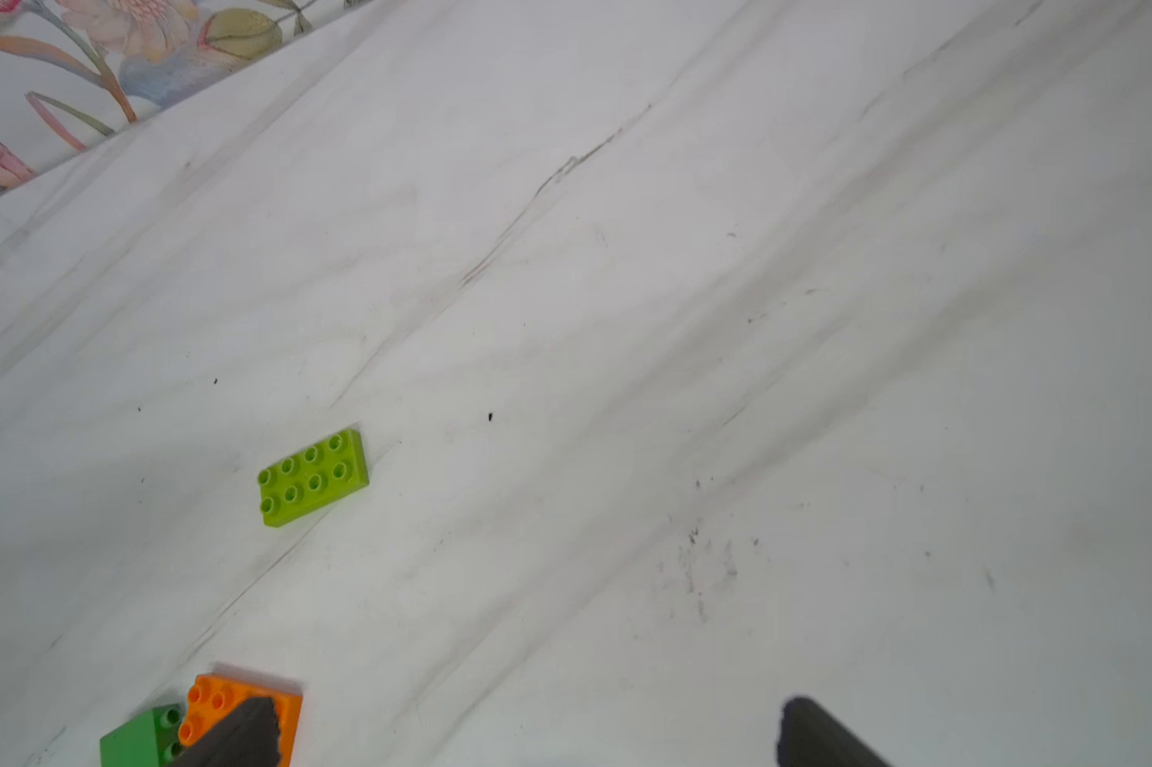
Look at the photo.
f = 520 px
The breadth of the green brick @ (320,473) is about 1.4 inches.
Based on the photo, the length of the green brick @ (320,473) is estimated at 2.5 inches.
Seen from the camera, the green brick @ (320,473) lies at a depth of 11.3 inches.
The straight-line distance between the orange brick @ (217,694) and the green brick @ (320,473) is 4.5 inches.
